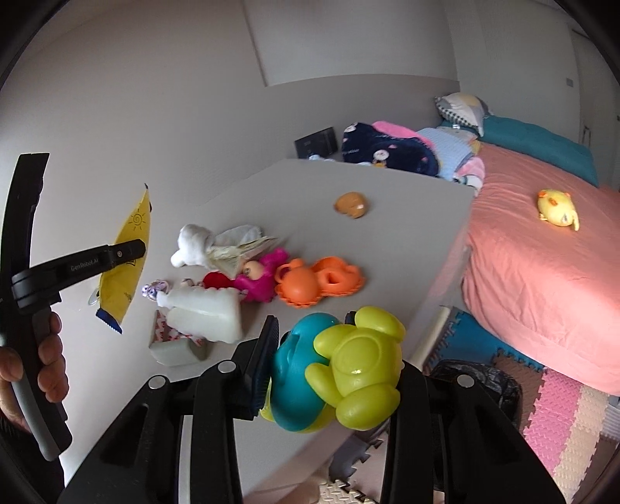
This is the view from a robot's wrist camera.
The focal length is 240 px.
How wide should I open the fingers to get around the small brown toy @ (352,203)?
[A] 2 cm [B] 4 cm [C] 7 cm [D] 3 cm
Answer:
[B]
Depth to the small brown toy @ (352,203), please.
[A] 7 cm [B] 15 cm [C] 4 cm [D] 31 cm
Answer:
[D]
